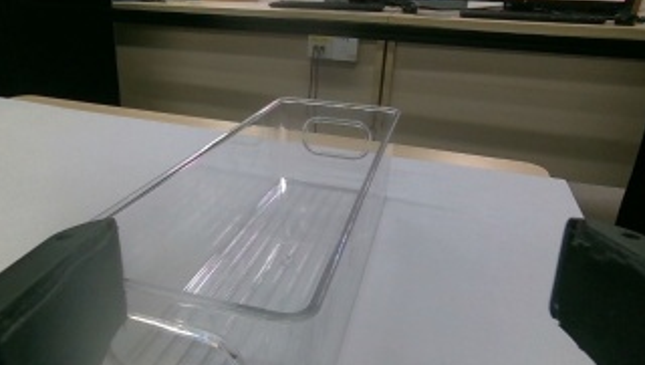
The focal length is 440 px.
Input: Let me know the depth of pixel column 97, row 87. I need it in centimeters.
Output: Close to 140 cm.
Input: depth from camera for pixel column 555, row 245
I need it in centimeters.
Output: That's 31 cm.
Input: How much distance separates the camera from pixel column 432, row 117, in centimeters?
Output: Somewhere near 156 cm.
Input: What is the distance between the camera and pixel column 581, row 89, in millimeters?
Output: Roughly 1415 mm.
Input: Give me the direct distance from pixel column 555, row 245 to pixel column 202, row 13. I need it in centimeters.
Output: Around 116 cm.
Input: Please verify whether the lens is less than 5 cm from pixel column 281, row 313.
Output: no
